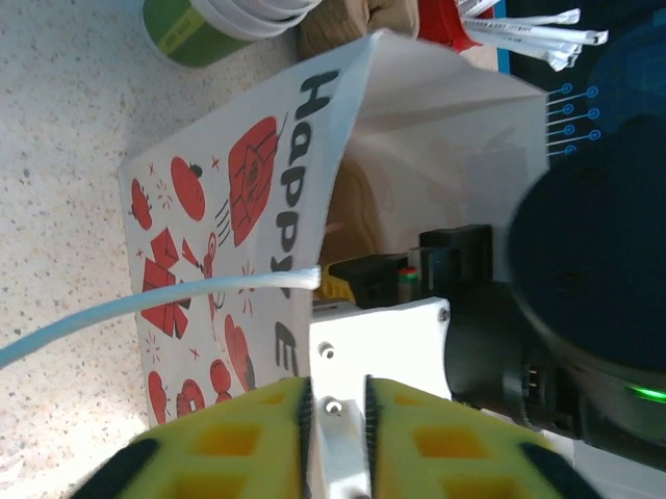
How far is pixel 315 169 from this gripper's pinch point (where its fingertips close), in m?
0.058

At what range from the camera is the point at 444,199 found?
0.229 meters

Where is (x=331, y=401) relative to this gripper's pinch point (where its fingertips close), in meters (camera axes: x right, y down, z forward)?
(-0.002, 0.018, 0.044)

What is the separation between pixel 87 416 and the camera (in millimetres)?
288

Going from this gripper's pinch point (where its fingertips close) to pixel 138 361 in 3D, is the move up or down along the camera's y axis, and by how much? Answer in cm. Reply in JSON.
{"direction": "down", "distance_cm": 5.3}

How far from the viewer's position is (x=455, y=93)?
18.2 cm

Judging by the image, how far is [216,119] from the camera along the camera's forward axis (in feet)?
0.558

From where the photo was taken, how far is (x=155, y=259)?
0.252m

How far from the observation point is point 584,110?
698 millimetres

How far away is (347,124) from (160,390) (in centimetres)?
24.0

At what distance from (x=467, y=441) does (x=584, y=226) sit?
5.3 centimetres

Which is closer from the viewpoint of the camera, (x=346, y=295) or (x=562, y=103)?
(x=346, y=295)

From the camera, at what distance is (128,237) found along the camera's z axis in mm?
300

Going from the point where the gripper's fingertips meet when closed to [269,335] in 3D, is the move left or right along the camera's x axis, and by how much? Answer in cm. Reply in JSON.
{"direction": "left", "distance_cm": 2.2}

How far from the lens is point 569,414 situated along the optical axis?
5.43 inches

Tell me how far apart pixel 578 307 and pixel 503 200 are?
13.0 centimetres

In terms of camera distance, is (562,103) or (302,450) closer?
(302,450)

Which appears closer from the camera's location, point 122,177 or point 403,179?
point 403,179

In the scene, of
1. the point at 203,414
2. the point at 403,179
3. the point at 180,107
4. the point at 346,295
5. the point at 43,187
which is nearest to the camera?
the point at 203,414

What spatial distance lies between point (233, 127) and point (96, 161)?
7.72 inches

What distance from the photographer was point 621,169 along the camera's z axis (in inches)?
3.39

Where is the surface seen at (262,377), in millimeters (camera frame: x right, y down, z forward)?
(-24, 44, 138)

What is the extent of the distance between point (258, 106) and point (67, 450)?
0.932 ft

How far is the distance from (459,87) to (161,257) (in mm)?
186

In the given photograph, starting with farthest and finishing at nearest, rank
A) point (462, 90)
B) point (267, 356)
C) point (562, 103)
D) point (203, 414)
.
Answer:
1. point (562, 103)
2. point (462, 90)
3. point (267, 356)
4. point (203, 414)

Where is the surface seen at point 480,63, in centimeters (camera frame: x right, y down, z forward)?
(25.5, -32.0, 69.6)

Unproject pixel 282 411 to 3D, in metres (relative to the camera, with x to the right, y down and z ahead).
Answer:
(-0.009, 0.029, 0.072)
